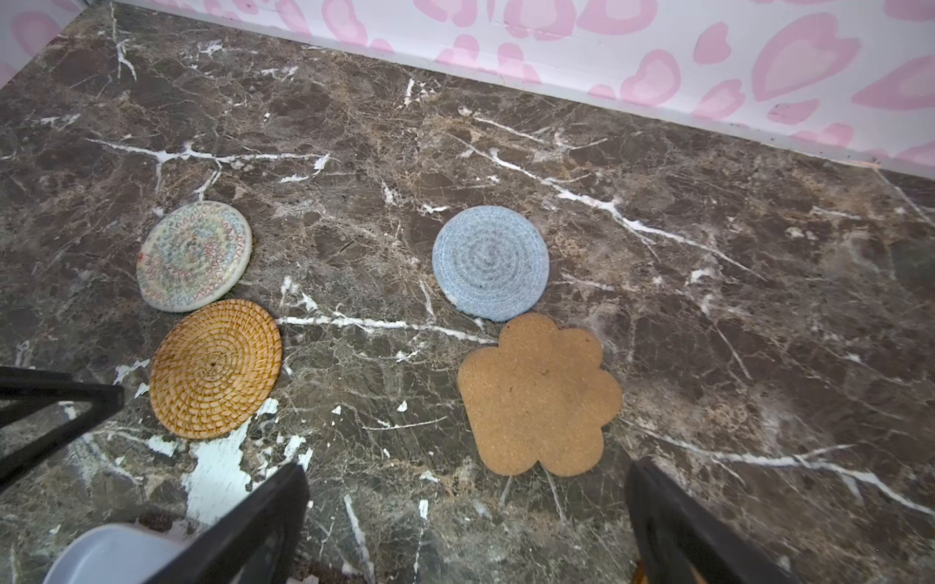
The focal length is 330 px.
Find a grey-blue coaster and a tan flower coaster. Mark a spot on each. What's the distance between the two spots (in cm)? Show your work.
Grey-blue coaster: at (488, 252), depth: about 30.0 cm
Tan flower coaster: at (540, 396), depth: about 25.6 cm
Difference across the image: about 11.6 cm
Depth difference = 30.0 - 25.6 = 4.4 cm
Distance = sqrt(difference across the image^2 + depth difference^2) = sqrt(11.6^2 + 4.4^2) = 12.4 cm
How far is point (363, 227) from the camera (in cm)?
31.9
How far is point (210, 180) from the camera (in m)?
0.343
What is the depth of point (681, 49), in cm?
33.4
